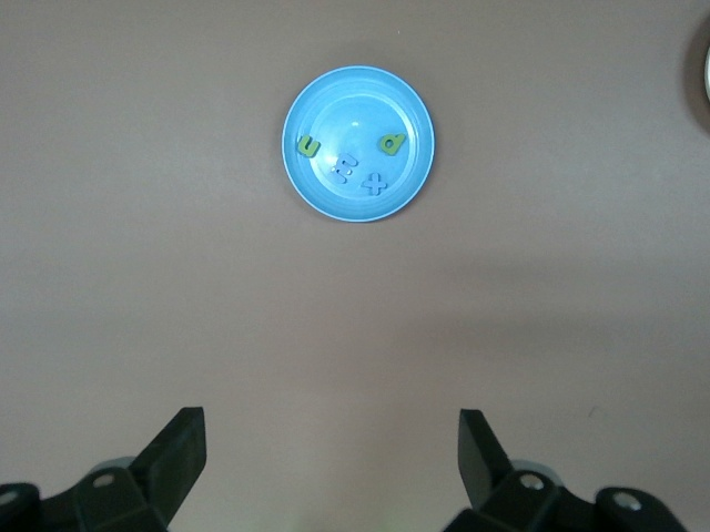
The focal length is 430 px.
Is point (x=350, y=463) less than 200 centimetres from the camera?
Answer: Yes.
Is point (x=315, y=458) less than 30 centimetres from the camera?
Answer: No.
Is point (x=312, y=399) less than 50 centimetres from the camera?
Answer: No.
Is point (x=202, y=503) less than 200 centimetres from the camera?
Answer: Yes.
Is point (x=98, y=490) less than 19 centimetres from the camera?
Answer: Yes.
